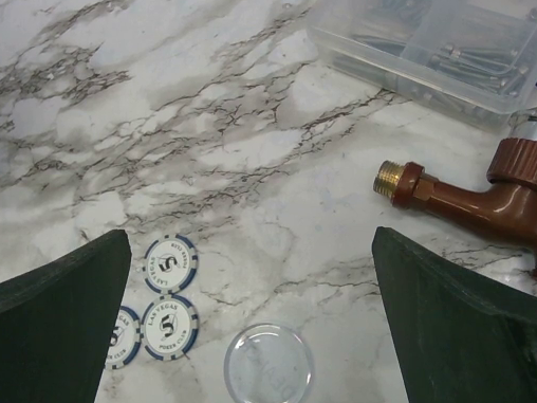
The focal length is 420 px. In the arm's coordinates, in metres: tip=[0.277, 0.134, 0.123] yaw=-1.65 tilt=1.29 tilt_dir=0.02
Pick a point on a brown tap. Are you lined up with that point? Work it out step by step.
Brown tap: pixel (535, 166)
Where the gripper would land, going straight down: (316, 287)
Error right in the image: about 0.117 m
Error up in the image: about 0.043 m
Image right, in the arm's axes = (cos(yaw), sin(yaw)) = (cos(-1.65), sin(-1.65)) = (-0.079, -0.997)
Image up, in the arm's axes = (-sin(yaw), cos(yaw)) = (0.997, -0.079)
Move = error right * image right + error up * image up = 0.117 * (-0.079, -0.997) + 0.043 * (0.997, -0.079) = (0.034, -0.120) m
Target = tip + move = (0.277, 0.134) + (0.034, -0.120) = (0.311, 0.014) m
Distance to move = sqrt(0.034^2 + (-0.120)^2) = 0.125 m
Lined up (within 0.02 m)? 0.125 >= 0.02, so no
